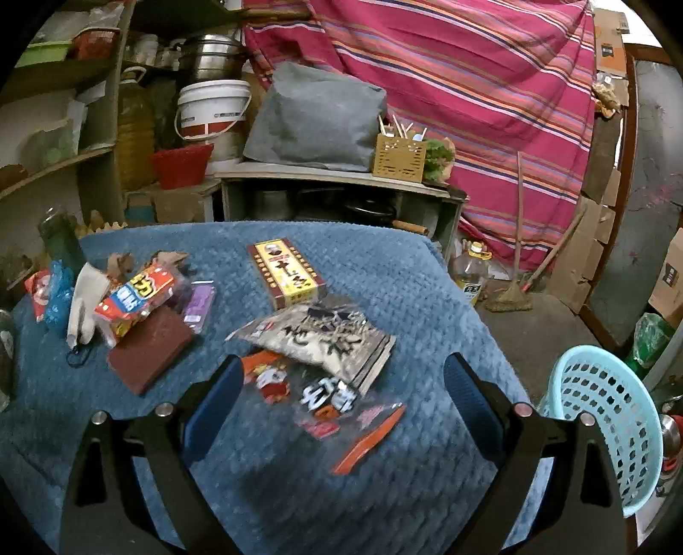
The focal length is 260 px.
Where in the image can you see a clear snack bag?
(328, 397)

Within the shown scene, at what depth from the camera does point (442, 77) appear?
2.646 feet

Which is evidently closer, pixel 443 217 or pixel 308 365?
pixel 308 365

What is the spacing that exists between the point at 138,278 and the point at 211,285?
0.097m

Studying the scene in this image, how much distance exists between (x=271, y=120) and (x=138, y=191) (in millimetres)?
513

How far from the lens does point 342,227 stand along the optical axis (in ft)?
1.439

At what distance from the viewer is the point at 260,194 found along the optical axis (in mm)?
824

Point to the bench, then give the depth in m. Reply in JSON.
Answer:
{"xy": [406, 273], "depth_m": 0.338}

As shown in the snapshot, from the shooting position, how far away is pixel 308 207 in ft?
3.013

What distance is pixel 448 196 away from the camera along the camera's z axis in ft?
2.244

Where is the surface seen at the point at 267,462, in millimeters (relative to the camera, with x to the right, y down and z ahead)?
(-48, 116, 133)

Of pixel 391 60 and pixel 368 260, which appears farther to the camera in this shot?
pixel 391 60

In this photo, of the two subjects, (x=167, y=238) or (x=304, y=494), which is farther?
(x=167, y=238)

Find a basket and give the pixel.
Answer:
(605, 410)

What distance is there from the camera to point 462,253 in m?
1.081

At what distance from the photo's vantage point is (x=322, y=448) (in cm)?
14.7

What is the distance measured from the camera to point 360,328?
8.01 inches

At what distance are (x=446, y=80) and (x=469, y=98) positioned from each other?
0.131 m

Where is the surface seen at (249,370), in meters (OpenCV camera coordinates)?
(-0.064, 0.062, 0.166)

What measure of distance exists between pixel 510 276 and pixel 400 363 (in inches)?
54.04
